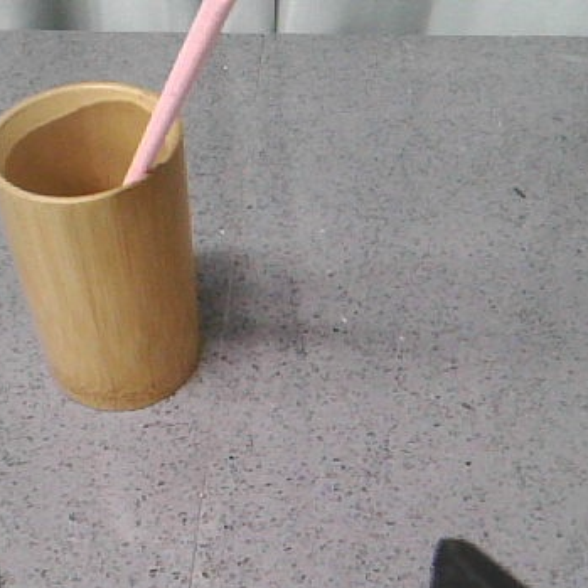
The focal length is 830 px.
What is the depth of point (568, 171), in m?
0.514
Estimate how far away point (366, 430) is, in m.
0.394
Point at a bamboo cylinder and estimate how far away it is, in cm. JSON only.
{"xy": [101, 248], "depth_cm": 32.3}
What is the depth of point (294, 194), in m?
0.512
